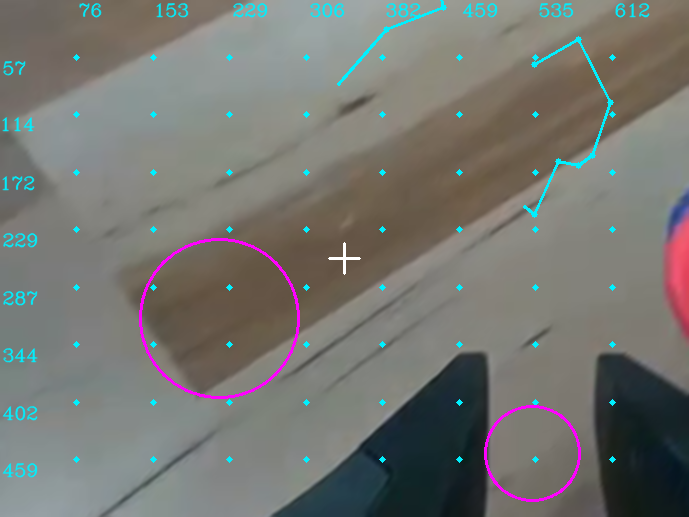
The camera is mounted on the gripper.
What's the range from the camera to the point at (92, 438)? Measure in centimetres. roughly 11.3 cm
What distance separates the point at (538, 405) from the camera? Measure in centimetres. roughly 13.0 cm
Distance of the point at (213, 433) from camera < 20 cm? yep
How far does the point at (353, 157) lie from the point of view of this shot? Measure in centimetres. roughly 11.5 cm
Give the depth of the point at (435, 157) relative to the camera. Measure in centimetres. roughly 11.8 cm
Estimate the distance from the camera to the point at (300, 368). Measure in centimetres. roughly 11.9 cm
